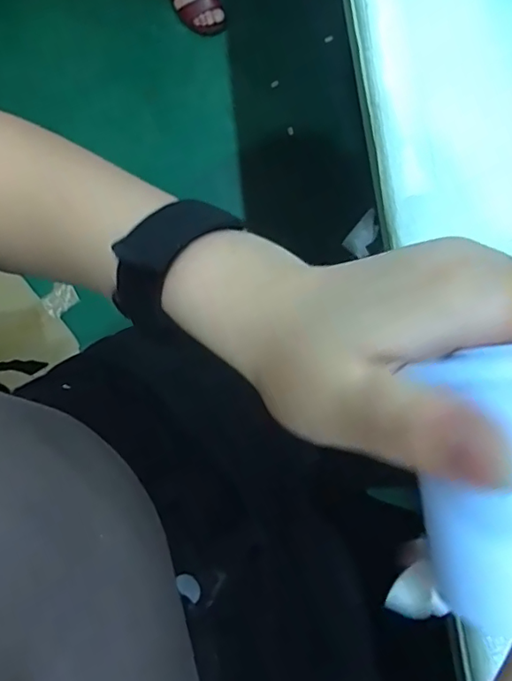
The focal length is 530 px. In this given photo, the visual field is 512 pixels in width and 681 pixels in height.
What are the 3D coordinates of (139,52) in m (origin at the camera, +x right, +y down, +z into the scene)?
(-0.265, -0.658, 1.195)

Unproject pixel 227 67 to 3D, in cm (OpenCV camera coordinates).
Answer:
(-6.2, -60.5, 115.9)

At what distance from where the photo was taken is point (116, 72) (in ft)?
3.988

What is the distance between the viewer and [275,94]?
3.747ft

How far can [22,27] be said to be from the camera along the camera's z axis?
1.212m

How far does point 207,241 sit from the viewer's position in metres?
0.186

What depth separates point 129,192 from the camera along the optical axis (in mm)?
223

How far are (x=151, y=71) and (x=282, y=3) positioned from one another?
326 mm

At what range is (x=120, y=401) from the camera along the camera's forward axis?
0.371 meters

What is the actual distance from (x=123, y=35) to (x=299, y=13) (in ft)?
1.342

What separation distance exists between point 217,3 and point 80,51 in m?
0.336

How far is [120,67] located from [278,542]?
46.91 inches

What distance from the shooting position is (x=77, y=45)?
121.5 centimetres

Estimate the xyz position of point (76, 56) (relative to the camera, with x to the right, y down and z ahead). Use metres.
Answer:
(-0.414, -0.660, 1.215)

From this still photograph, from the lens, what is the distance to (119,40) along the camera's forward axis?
1201 mm

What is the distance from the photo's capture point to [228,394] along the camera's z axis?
0.369m
